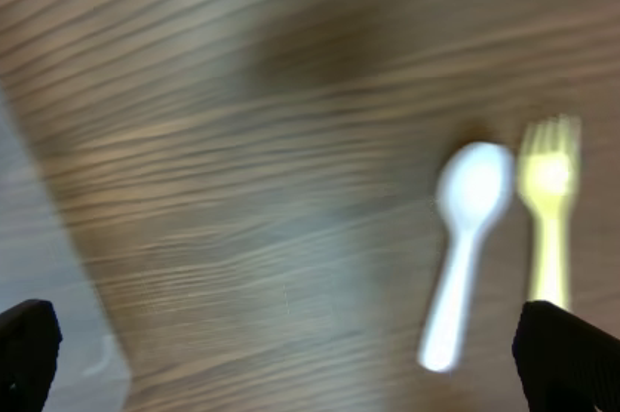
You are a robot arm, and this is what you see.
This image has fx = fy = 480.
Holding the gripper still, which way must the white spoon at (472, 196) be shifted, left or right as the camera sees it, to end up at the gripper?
Left
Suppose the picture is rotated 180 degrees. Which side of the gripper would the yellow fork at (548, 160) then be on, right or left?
Left
